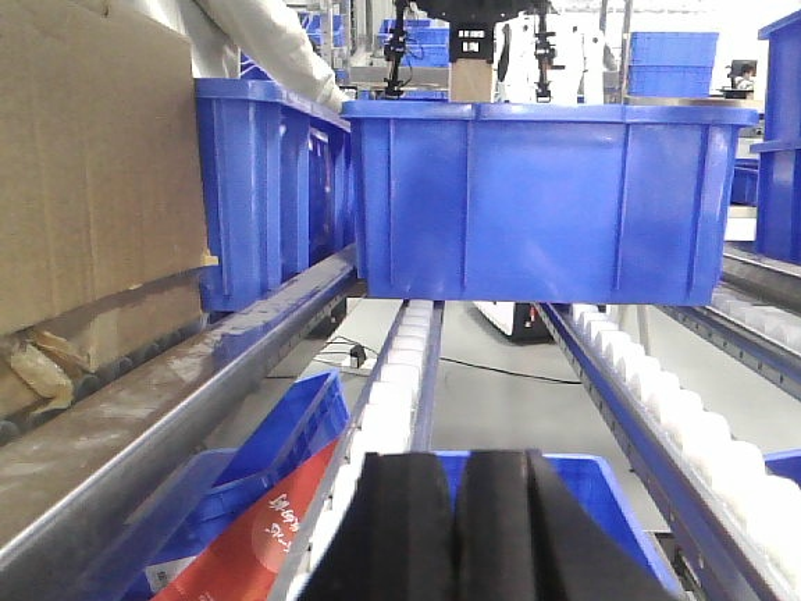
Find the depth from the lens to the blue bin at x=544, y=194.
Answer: 60.0 cm, roughly.
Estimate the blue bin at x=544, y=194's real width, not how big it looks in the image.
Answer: 16.5 cm wide.
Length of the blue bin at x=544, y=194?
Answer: Looks like 32.1 cm.
